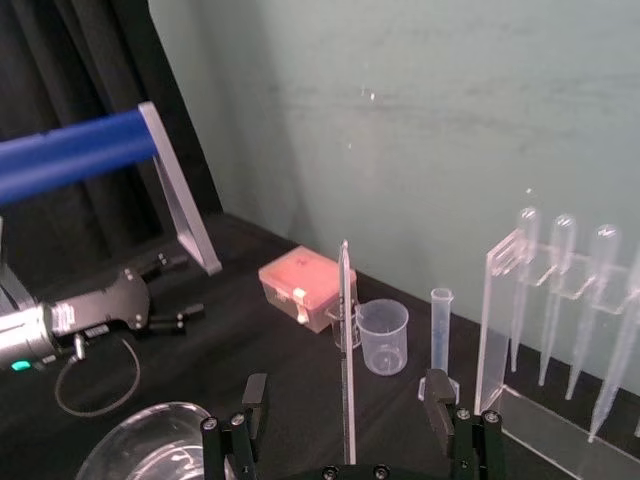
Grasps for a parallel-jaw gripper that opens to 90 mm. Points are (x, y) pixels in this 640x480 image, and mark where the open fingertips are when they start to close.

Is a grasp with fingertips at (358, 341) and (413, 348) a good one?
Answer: Yes

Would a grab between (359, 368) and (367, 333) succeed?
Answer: Yes

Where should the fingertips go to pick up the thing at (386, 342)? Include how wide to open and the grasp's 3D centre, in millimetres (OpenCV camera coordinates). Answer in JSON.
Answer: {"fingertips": [[346, 350], [425, 348]], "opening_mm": 84, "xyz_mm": [65, 110, 420]}

